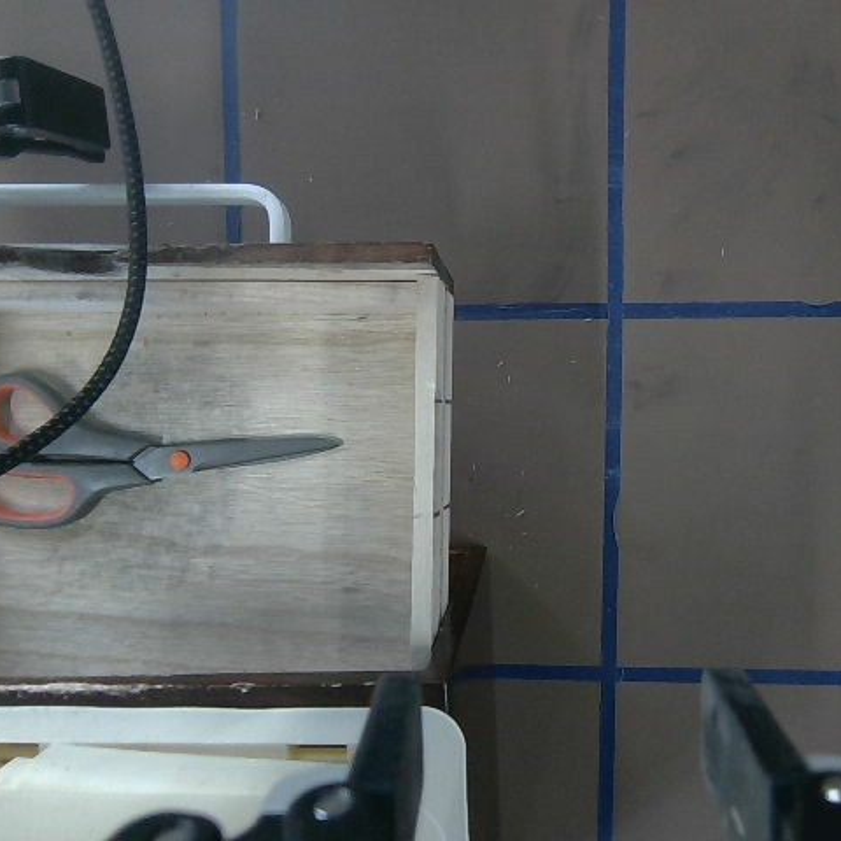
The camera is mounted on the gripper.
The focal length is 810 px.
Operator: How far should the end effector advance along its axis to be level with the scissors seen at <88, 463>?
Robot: 25.5cm.
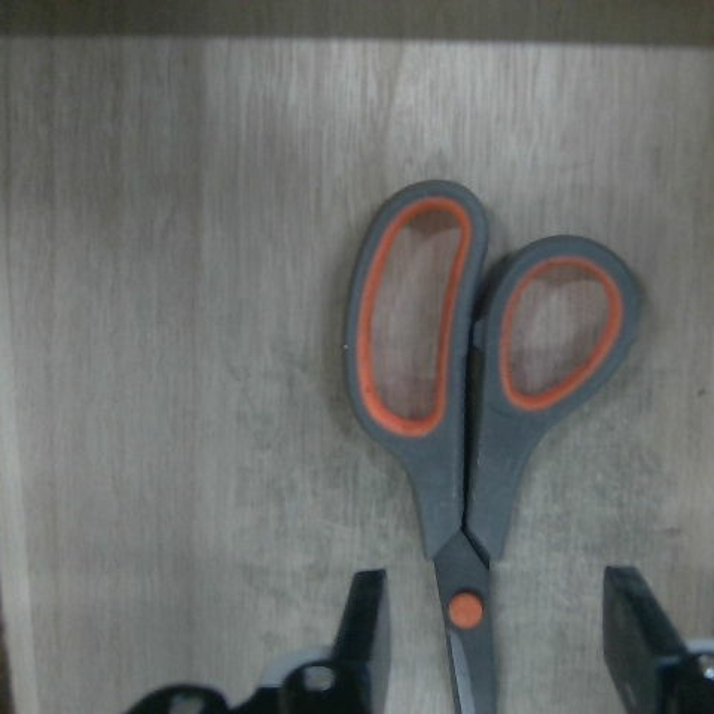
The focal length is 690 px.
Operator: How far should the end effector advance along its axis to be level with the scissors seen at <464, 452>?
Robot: 3.6cm.
